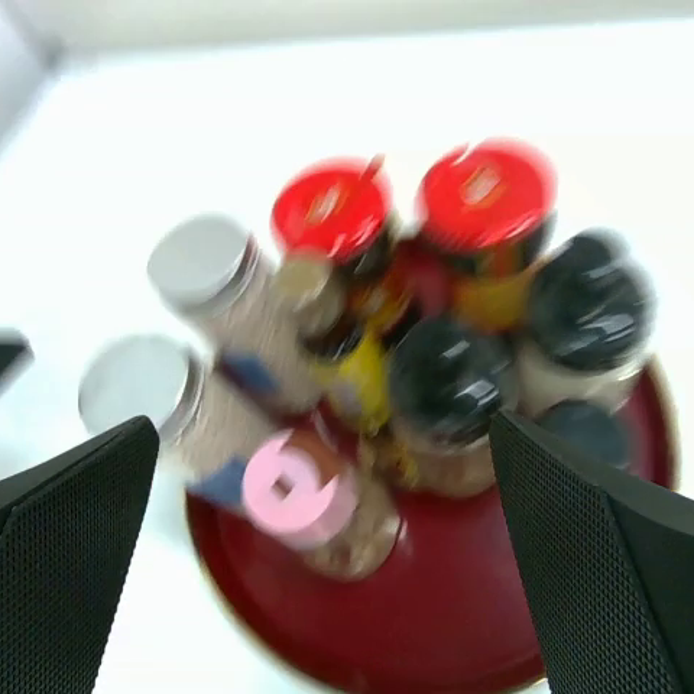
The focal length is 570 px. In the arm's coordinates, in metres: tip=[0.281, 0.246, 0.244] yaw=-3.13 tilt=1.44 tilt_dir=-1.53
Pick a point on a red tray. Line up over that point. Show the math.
Red tray: pixel (440, 622)
Spot straight below the gripper: (444, 580)
Error right in the image ≈ -0.005 m
Error up in the image ≈ -0.022 m
Image right, in the arm's axes = (cos(yaw), sin(yaw)) = (cos(-3.13), sin(-3.13)) = (-1.000, -0.012)
Image up, in the arm's axes = (-sin(yaw), cos(yaw)) = (0.012, -1.000)
Move = error right · image right + error up · image up = -0.005 · (-1.000, -0.012) + (-0.022) · (0.012, -1.000) = (0.005, 0.022) m
Goal = tip + move = (0.281, 0.246) + (0.005, 0.022) = (0.286, 0.268) m
Distance to move = √(0.005² + 0.022²) = 0.023 m
Lined up before the move (within 0.02 m)? 0.023 ≥ 0.02, so no
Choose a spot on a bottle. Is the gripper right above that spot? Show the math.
Bottle: pixel (333, 513)
Spot straight below the gripper: (444, 580)
Error right in the image ≈ -0.036 m
Error up in the image ≈ 0.014 m
Image right, in the arm's axes = (cos(yaw), sin(yaw)) = (cos(-3.13), sin(-3.13)) = (-1.000, -0.012)
Image up, in the arm's axes = (-sin(yaw), cos(yaw)) = (0.012, -1.000)
Move = error right · image right + error up · image up = -0.036 · (-1.000, -0.012) + 0.014 · (0.012, -1.000) = (0.036, -0.014) m
Goal = tip + move = (0.281, 0.246) + (0.036, -0.014) = (0.317, 0.232) m
Distance to move = √(0.036² + (-0.014)²) = 0.039 m
Lined up (within 0.02 m)? 0.039 ≥ 0.02, so no
